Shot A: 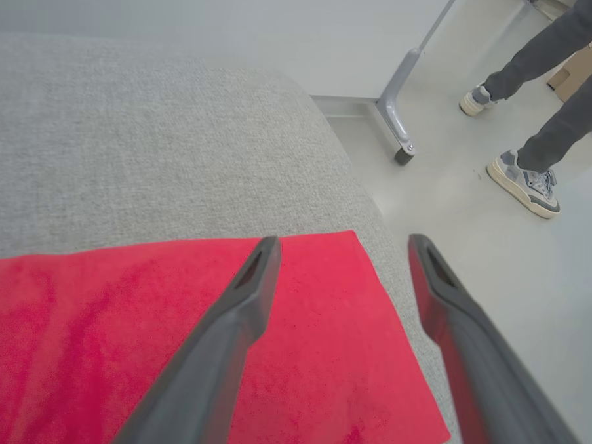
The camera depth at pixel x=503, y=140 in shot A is 126.7 cm.
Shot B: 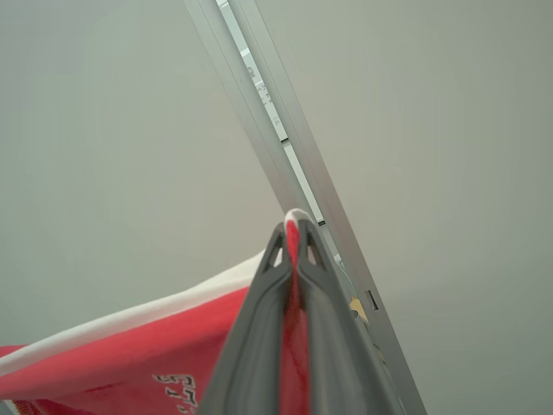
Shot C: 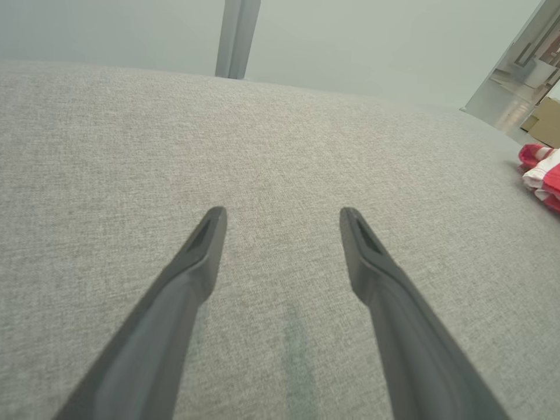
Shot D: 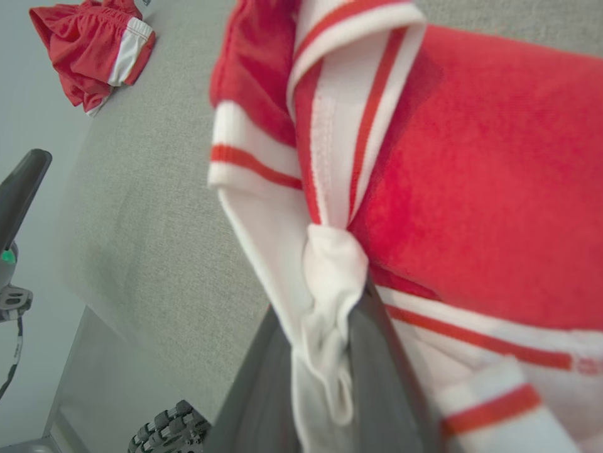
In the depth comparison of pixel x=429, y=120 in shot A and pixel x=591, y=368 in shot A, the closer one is pixel x=591, y=368 in shot A.
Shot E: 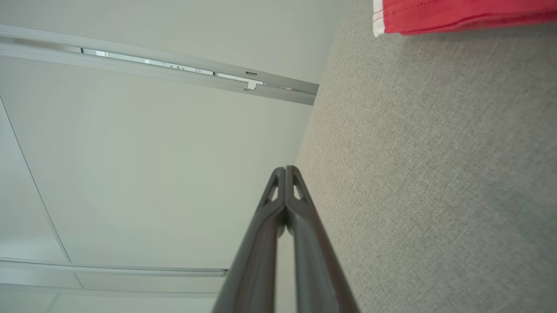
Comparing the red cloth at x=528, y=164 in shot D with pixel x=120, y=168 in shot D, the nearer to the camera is the red cloth at x=528, y=164 in shot D.
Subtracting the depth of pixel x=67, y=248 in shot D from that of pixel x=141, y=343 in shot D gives -12.2 cm.
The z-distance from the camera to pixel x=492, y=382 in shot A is 5.8 cm.
